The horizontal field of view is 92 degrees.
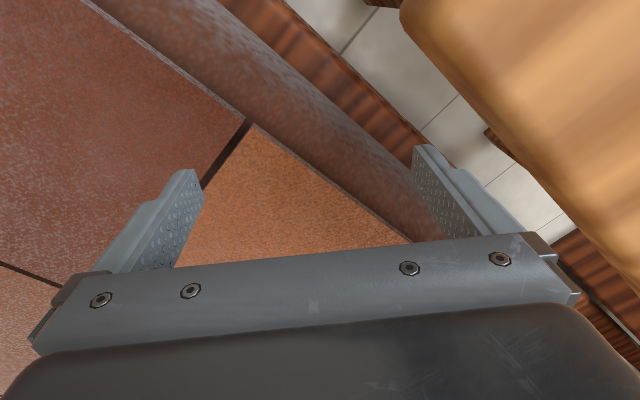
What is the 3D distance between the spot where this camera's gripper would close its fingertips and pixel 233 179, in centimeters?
22.4

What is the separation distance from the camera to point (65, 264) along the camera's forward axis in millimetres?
425

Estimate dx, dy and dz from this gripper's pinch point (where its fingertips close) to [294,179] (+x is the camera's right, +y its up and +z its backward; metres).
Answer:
(-0.023, 0.011, -0.207)

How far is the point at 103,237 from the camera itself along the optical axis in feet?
1.323

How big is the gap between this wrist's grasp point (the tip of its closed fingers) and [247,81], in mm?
253

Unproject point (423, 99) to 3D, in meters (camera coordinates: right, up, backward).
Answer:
(0.297, 0.288, -0.891)

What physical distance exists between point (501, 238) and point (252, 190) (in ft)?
1.066

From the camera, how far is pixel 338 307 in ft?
0.210

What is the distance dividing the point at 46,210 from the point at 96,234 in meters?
0.059

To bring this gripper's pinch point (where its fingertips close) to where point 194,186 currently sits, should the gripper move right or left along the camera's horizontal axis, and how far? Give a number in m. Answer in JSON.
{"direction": "left", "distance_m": 0.055}

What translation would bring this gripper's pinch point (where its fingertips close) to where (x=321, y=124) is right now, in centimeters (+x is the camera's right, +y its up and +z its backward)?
(1.0, 8.8, -25.6)

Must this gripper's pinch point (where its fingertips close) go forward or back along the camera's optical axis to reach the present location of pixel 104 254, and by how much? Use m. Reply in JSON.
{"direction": "back", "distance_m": 0.058}

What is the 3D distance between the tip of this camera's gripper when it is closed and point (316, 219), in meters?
0.244

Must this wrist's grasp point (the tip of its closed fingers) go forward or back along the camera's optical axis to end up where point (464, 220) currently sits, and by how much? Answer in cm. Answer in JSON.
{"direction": "back", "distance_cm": 5.5}

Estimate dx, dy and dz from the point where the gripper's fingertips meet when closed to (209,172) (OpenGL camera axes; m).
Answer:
(-0.126, 0.020, -0.213)

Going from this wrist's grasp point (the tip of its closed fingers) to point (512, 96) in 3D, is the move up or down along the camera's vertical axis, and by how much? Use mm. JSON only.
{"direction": "up", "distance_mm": 25}

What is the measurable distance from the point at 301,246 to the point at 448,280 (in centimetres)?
36.7

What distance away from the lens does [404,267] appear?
7.1 centimetres

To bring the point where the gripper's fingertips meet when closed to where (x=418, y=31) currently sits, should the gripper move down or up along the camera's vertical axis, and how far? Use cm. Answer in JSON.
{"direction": "up", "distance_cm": 5.0}

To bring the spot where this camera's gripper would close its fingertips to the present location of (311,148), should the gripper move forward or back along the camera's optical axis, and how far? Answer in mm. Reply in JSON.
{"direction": "forward", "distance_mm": 241}
